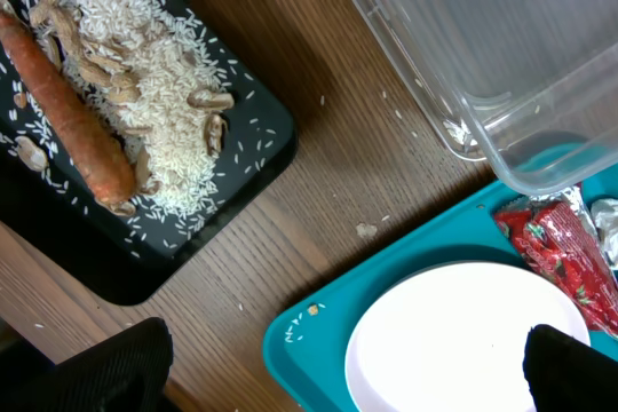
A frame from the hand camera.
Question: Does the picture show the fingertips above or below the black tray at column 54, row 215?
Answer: below

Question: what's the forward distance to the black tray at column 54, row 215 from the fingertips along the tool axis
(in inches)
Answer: 6 in

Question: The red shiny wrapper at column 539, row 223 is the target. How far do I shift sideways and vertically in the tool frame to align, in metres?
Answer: 0.12 m right, 0.04 m down

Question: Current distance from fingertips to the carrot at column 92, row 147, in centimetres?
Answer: 22 cm

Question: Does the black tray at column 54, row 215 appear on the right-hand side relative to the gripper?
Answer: no

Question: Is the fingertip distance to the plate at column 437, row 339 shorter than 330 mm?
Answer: yes

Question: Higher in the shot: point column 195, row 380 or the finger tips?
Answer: the finger tips

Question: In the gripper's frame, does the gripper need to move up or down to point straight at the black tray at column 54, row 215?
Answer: down

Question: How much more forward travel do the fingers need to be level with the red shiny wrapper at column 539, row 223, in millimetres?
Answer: 140 mm

